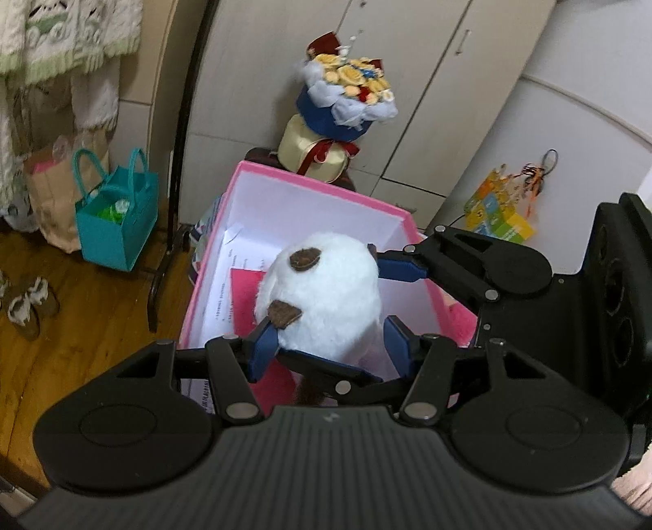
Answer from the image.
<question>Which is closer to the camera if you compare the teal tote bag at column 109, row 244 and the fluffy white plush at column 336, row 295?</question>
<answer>The nearer to the camera, of the teal tote bag at column 109, row 244 and the fluffy white plush at column 336, row 295, is the fluffy white plush.</answer>
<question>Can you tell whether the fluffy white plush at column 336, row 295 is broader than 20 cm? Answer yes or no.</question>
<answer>No</answer>
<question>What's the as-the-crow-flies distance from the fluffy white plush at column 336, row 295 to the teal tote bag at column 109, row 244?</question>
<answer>The estimated distance from the teal tote bag at column 109, row 244 to the fluffy white plush at column 336, row 295 is 81.6 cm.</answer>
